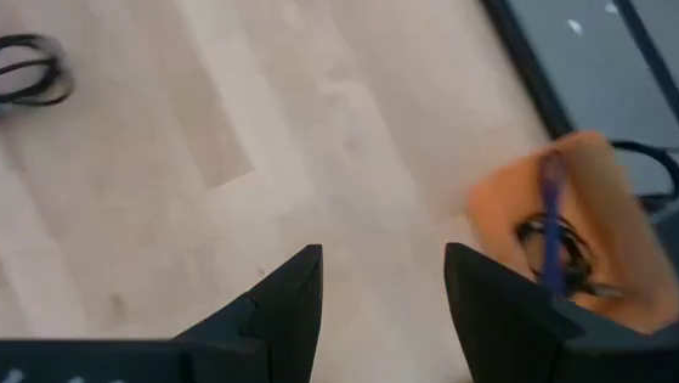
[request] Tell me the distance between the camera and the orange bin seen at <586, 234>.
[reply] The orange bin seen at <586, 234> sits about 40.1 centimeters away.
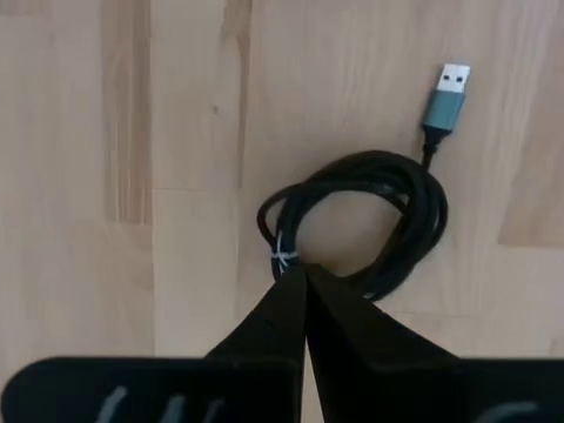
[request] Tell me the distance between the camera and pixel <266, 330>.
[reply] Pixel <266, 330> sits about 6.6 centimeters away.
